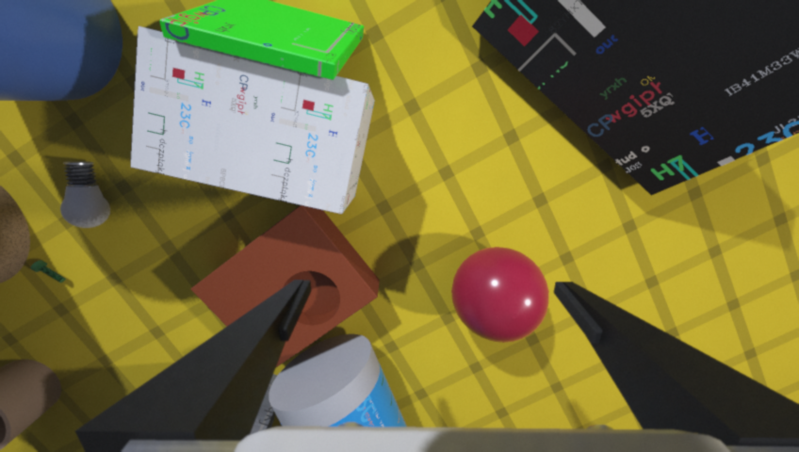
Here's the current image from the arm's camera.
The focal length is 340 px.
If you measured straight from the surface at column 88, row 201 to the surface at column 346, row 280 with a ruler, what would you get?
15.9 centimetres
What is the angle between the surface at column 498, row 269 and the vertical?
37°
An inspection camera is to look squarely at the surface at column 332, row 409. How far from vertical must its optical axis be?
19°
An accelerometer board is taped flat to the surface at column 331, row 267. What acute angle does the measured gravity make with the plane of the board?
90°
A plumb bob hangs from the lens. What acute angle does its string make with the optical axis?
13°
